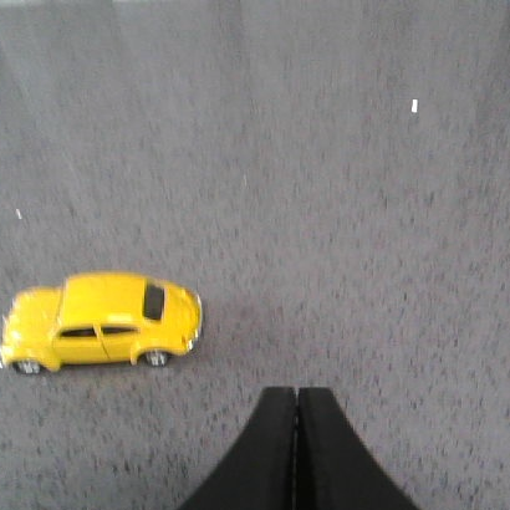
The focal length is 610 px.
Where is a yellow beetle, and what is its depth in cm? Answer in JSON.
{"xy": [105, 316], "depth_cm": 31.9}
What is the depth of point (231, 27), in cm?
56.6
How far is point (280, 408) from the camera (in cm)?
10.2
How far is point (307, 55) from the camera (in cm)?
53.2
